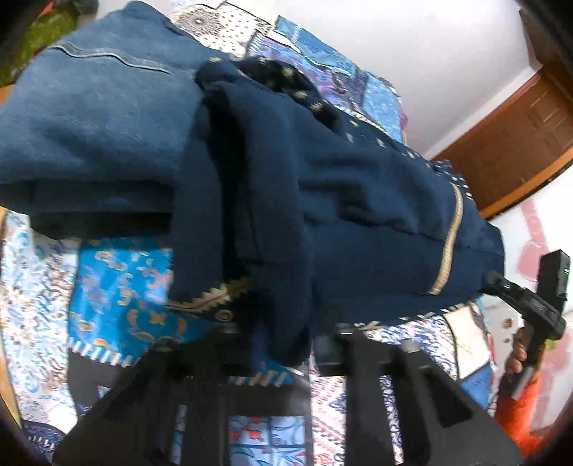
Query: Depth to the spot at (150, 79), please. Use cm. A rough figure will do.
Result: 9 centimetres
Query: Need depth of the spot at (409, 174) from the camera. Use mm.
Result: 134 millimetres
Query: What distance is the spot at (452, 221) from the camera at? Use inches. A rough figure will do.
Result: 6 inches
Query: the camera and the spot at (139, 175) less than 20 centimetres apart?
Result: Yes
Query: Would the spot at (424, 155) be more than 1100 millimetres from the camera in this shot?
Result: Yes
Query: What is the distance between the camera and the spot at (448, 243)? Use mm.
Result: 160 millimetres
